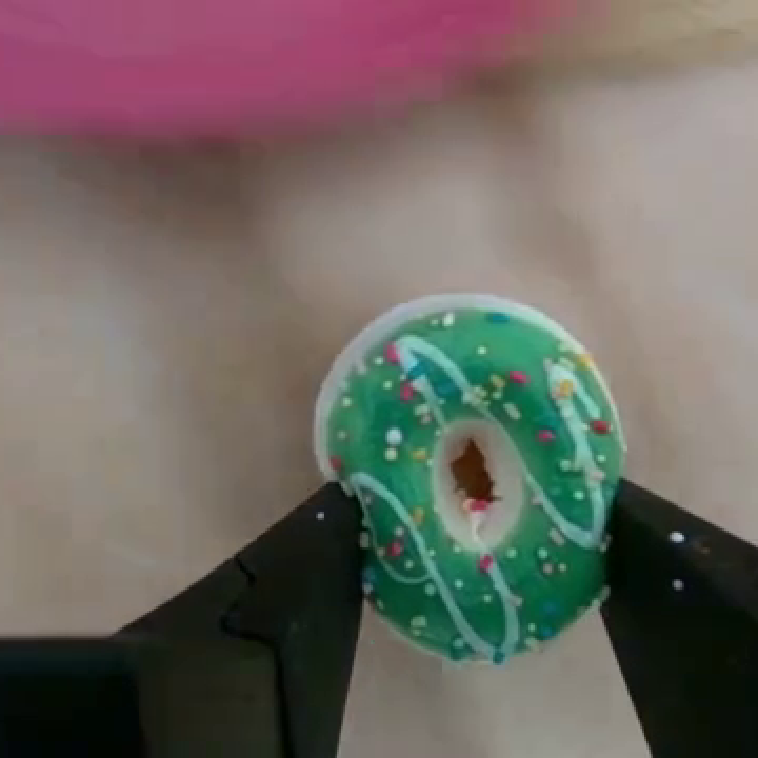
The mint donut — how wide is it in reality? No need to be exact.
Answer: 4 centimetres
